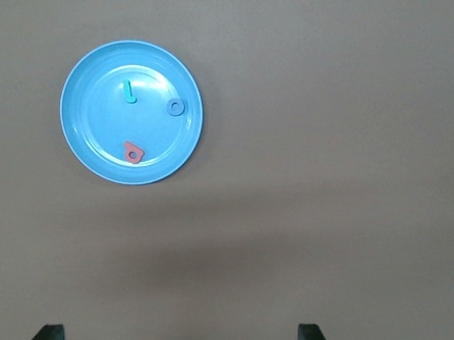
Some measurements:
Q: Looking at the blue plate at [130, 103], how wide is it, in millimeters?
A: 197
